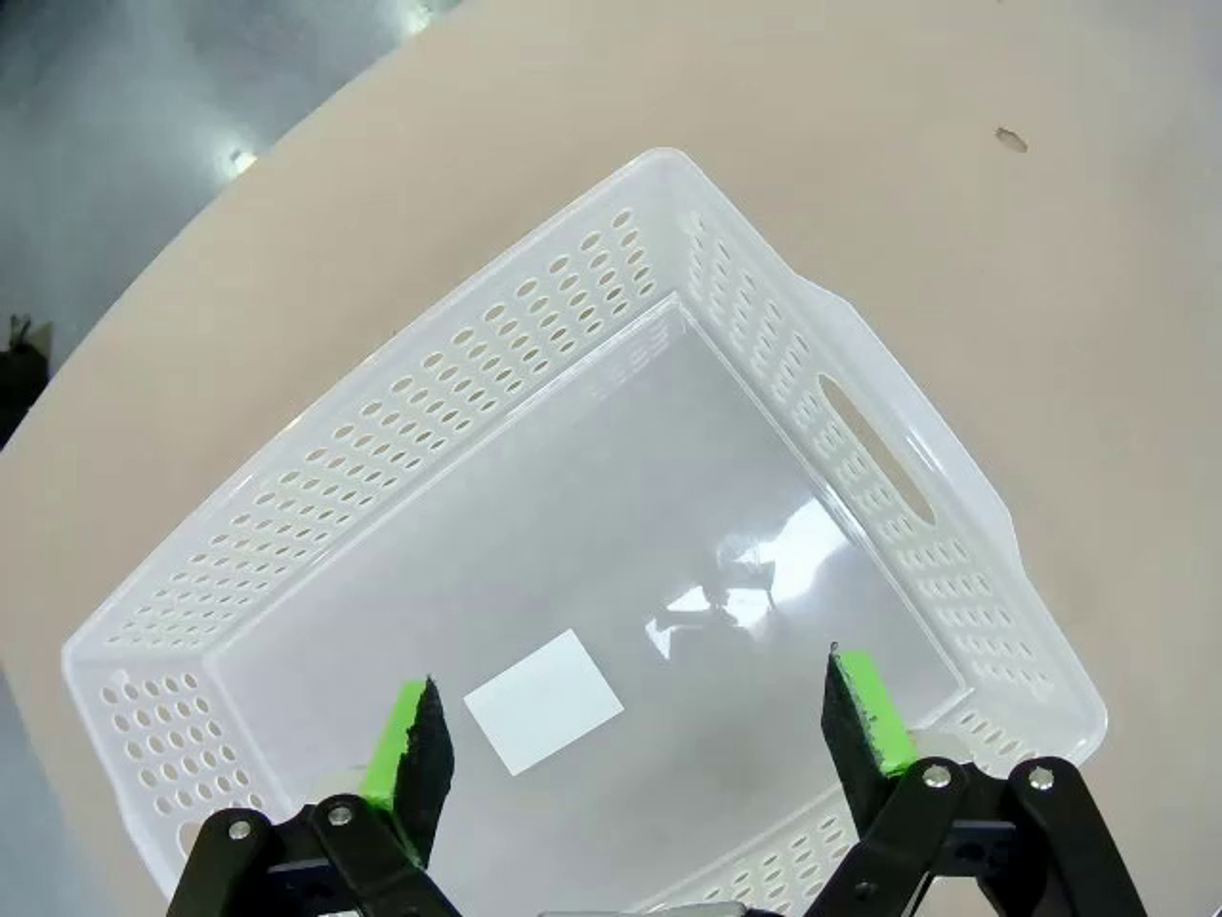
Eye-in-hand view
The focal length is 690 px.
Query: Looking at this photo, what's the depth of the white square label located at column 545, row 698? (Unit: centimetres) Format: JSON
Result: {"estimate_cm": 24.2}
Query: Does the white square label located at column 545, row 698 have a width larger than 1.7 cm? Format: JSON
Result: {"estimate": true}
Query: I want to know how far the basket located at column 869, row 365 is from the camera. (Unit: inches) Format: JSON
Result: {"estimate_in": 6.7}
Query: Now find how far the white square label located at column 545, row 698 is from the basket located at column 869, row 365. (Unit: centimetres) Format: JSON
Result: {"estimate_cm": 16.0}
